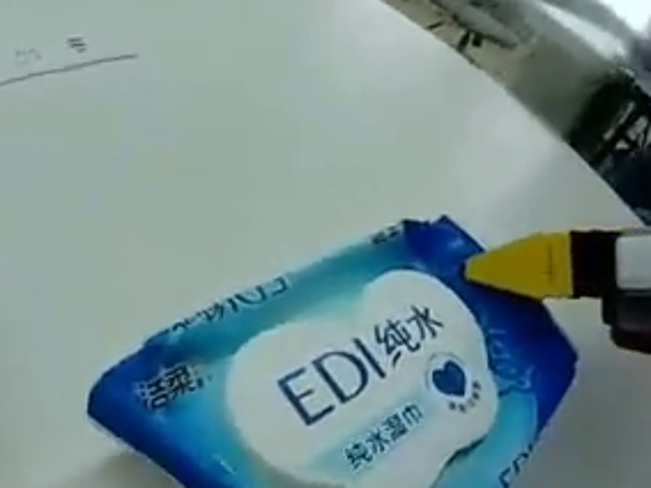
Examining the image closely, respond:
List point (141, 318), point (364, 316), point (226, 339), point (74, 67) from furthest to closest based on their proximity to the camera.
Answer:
1. point (74, 67)
2. point (141, 318)
3. point (364, 316)
4. point (226, 339)

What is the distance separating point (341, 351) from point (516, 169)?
33.7 centimetres

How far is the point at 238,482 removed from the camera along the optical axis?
0.110m

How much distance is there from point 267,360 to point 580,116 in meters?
0.813

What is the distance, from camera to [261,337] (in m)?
0.147

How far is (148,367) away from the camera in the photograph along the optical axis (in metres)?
0.132

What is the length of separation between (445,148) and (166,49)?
23.9 cm

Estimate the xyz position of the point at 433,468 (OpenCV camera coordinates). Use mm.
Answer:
(36, 70, 139)

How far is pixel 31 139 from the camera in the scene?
240 millimetres

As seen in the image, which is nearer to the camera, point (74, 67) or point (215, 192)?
point (215, 192)

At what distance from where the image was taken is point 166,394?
0.420 feet

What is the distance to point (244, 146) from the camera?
29.7 centimetres

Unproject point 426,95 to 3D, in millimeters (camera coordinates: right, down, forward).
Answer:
(101, -147, 457)

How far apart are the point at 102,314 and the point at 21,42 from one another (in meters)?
0.270

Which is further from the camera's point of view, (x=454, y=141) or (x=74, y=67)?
(x=454, y=141)

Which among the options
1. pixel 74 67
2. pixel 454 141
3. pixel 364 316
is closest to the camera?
pixel 364 316

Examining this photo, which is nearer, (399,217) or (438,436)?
(438,436)

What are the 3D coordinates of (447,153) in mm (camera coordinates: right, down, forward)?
(101, -76, 387)

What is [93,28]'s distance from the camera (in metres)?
0.349

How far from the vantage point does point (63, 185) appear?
22.6cm

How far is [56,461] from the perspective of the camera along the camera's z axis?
140mm

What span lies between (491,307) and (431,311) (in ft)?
0.111

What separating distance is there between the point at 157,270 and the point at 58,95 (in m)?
0.161
